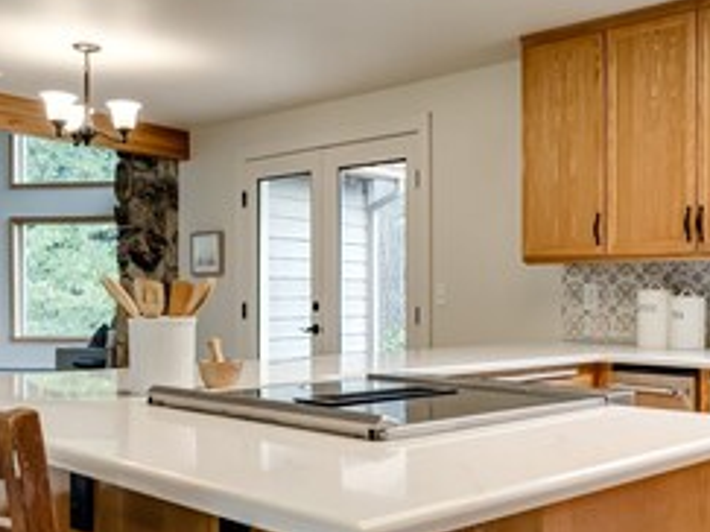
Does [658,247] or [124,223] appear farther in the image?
[124,223]

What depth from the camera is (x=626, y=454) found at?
121cm

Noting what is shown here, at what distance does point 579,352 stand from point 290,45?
2.08m

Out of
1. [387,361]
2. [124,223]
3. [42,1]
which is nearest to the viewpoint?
[387,361]

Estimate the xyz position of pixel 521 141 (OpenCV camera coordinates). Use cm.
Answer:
(81, -59, 428)

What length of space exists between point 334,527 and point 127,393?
1.38 metres

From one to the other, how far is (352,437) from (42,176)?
10.7 metres

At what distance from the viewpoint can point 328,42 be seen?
14.6 ft

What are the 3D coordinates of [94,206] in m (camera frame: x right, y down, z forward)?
(-2.86, -0.66, 11.18)

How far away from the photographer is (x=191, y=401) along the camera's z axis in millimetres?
1866

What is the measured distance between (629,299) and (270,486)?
3316 millimetres

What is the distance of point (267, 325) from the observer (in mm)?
6064

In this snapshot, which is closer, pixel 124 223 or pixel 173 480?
pixel 173 480

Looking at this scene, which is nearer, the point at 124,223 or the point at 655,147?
the point at 655,147

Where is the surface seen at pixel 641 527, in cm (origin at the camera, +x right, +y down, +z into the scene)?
(42, 39, 127)

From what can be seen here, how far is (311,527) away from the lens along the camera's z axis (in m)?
0.94

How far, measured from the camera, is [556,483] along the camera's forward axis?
1.06 meters

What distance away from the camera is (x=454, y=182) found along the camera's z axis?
4.87m

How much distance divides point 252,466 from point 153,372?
1.01 m

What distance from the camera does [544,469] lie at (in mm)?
1129

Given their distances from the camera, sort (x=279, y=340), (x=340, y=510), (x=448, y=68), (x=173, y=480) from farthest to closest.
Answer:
(x=279, y=340) > (x=448, y=68) > (x=173, y=480) > (x=340, y=510)

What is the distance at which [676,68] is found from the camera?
3524 millimetres

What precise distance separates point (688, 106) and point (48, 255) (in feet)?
30.8
